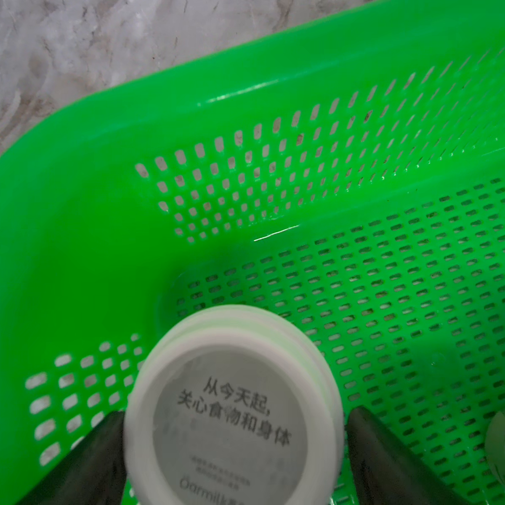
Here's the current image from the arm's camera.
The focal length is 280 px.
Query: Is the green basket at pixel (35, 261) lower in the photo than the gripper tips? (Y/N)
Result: N.
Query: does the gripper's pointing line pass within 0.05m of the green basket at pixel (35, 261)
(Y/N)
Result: N.
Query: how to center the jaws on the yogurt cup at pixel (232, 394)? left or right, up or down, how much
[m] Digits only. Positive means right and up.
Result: (-0.002, 0.018)
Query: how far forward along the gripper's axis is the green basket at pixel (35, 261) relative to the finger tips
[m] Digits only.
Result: 0.020
